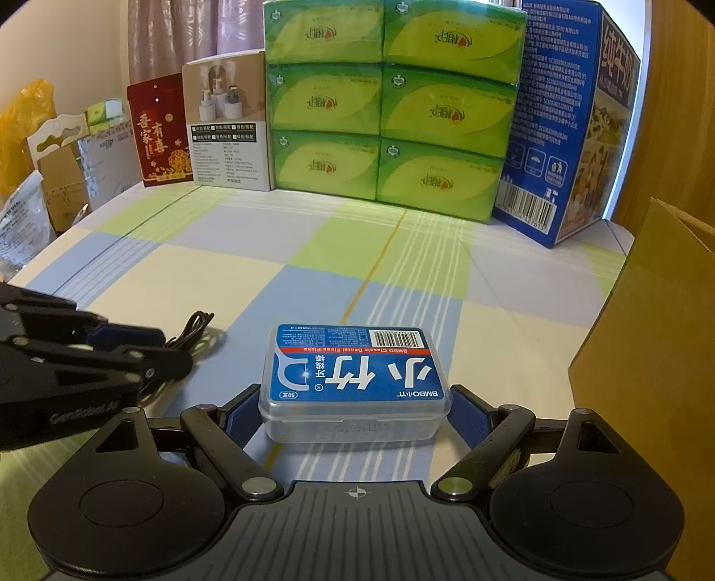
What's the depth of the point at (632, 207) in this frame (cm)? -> In camera coordinates, the point at (632, 207) has a depth of 37.4 centimeters.
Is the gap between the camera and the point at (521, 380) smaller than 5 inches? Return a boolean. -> False
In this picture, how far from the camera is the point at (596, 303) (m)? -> Looking through the camera, the point at (596, 303) is about 0.249 meters away.
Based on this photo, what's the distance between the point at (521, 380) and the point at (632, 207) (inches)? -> From the point at (521, 380) to the point at (632, 207) it is 17.0 inches.
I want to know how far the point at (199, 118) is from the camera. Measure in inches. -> Relative to the camera, the point at (199, 118) sits at a depth of 13.5 inches.
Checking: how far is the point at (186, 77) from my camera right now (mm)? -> From the lens, the point at (186, 77) is about 309 millimeters away.
